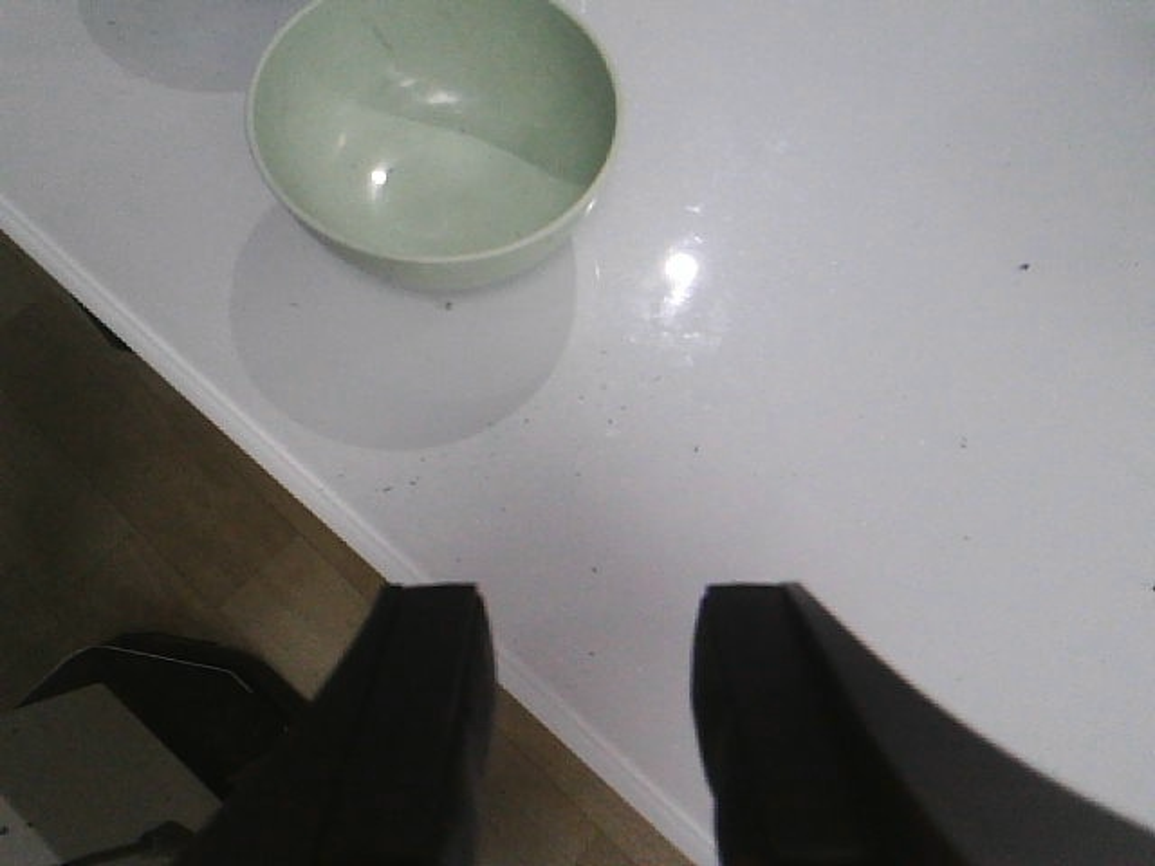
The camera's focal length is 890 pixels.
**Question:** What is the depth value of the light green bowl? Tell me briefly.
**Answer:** Estimated at 37.4cm.

